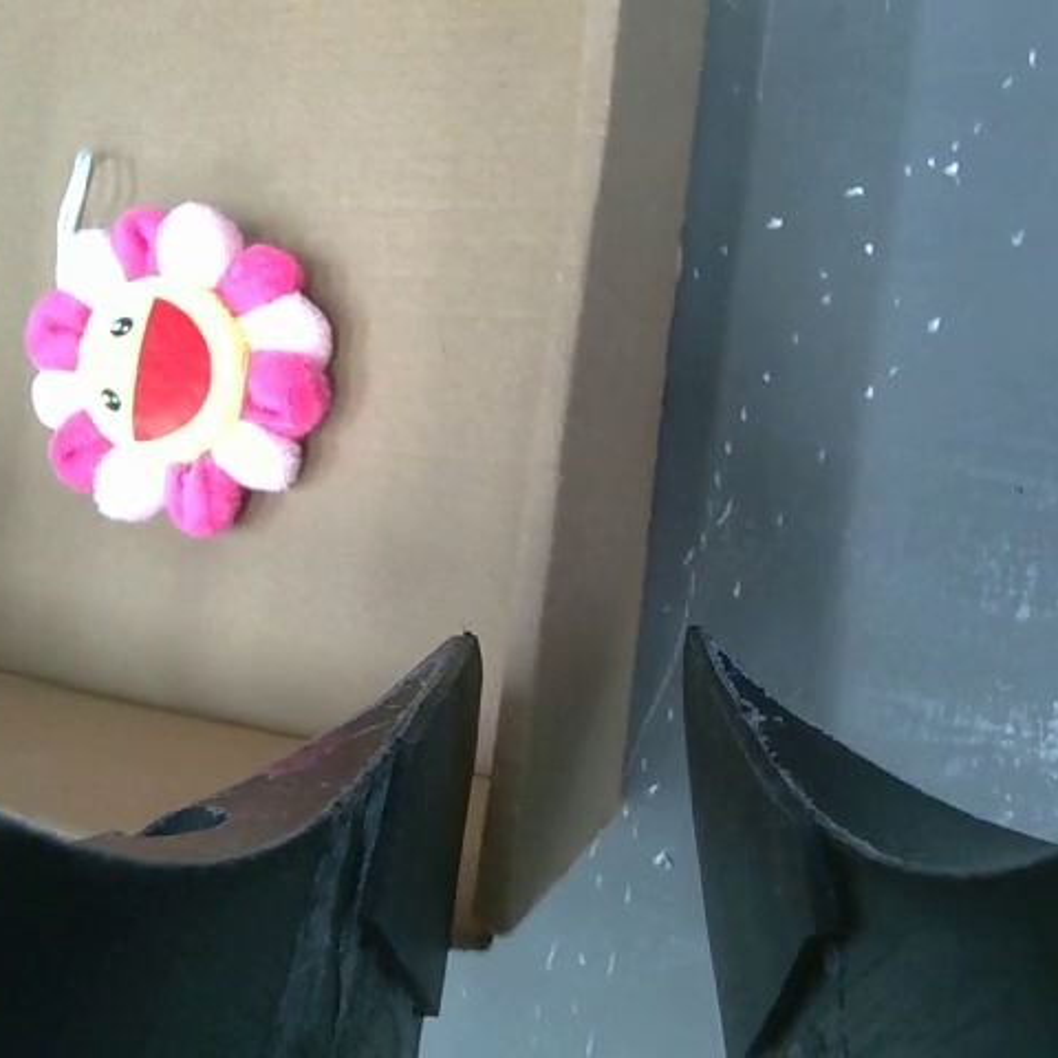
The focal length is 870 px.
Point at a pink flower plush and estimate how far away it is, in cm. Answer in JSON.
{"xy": [175, 340], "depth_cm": 18.0}
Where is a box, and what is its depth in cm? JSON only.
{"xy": [468, 164], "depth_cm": 18.4}
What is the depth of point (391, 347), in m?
0.189
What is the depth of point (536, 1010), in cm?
18.2
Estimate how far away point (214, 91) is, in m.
0.202
